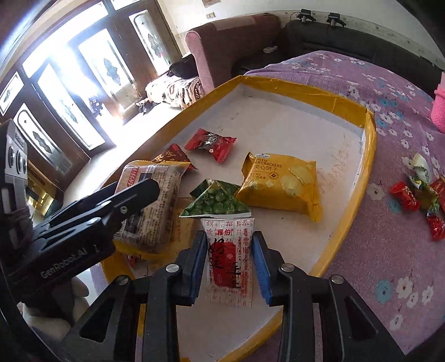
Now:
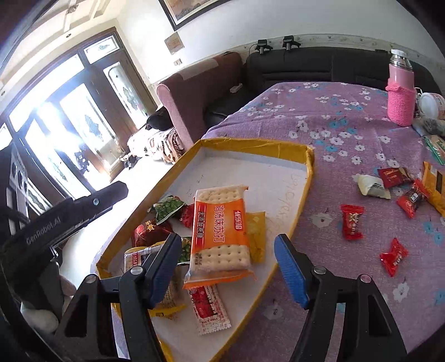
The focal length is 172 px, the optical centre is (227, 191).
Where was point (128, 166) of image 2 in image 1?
[143, 111]
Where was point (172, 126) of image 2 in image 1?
[196, 74]
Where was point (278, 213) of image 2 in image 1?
[330, 170]
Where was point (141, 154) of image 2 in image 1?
[159, 100]
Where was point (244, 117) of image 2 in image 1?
[288, 68]
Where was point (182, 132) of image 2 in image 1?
[206, 81]
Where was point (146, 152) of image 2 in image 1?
[164, 99]
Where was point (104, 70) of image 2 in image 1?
[130, 17]
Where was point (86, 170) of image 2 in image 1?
[99, 114]
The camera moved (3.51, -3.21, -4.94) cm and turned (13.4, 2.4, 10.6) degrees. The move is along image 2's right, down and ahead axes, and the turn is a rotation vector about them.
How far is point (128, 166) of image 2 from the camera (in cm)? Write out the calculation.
Same point in image 1: (143, 111)
Lens distortion: too large to triangulate
Depth by eye ~ 257.5 cm
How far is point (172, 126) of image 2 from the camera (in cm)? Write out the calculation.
Same point in image 1: (196, 74)
Lens distortion: too large to triangulate
Depth by eye ~ 177.6 cm
